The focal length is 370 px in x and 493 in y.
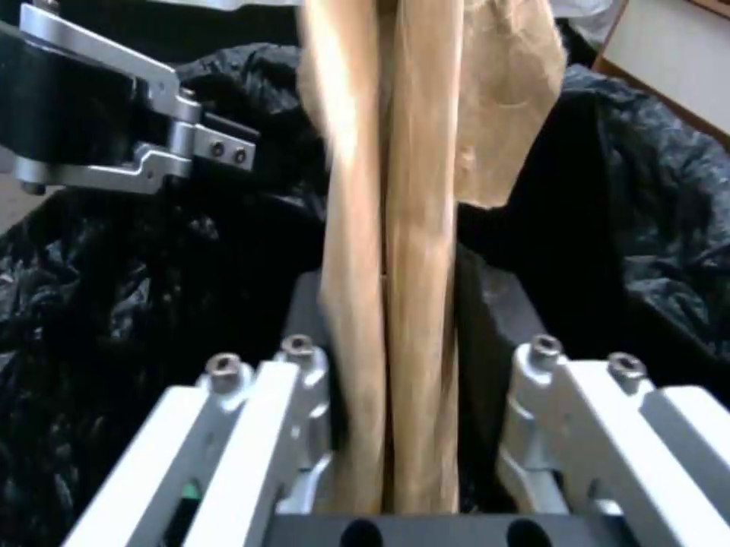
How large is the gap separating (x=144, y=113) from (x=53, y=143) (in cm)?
3.2

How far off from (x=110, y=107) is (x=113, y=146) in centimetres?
1.1

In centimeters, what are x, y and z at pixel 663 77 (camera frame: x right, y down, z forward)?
(75.2, -37.9, 93.6)

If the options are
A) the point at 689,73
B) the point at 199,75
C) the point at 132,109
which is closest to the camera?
the point at 132,109

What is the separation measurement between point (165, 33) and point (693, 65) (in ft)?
3.742

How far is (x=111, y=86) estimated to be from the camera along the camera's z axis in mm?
133

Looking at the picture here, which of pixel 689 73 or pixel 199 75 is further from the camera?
pixel 689 73

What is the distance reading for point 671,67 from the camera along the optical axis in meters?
0.920

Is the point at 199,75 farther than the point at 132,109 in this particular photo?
Yes

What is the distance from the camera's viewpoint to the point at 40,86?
0.118 meters

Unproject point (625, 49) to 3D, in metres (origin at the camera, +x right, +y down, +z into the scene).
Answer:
(0.699, -0.459, 0.996)

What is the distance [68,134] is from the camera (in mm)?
127

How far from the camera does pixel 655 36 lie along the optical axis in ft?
3.075

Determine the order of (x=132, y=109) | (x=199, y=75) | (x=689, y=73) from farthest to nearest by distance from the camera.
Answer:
(x=689, y=73) > (x=199, y=75) > (x=132, y=109)

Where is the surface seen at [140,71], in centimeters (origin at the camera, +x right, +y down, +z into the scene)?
(-8.6, -5.8, 14.0)

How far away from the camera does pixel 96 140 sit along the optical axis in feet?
0.441

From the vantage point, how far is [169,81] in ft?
0.491

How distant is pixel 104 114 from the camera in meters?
0.134

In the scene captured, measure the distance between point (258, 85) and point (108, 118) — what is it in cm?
7.0

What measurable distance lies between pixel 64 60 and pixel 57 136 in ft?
0.062

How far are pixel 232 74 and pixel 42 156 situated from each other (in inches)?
3.27

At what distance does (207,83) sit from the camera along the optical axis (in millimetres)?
174
